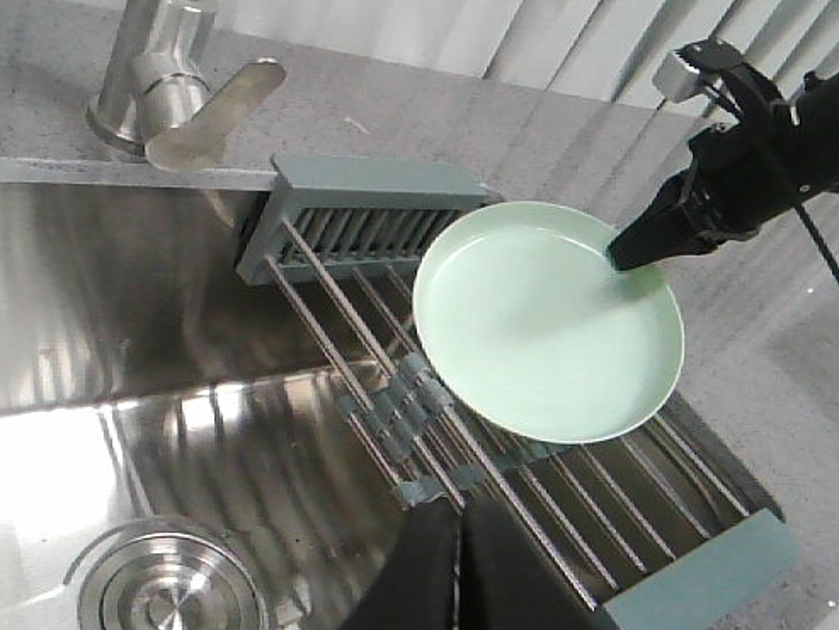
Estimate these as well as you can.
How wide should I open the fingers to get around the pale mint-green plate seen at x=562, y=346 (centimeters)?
About 17.5 centimetres
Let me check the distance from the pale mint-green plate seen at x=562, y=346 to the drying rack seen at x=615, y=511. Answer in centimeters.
About 12.0 centimetres
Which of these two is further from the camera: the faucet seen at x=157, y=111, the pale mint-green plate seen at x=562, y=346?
The pale mint-green plate
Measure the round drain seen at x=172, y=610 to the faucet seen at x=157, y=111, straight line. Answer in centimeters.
About 29.5 centimetres
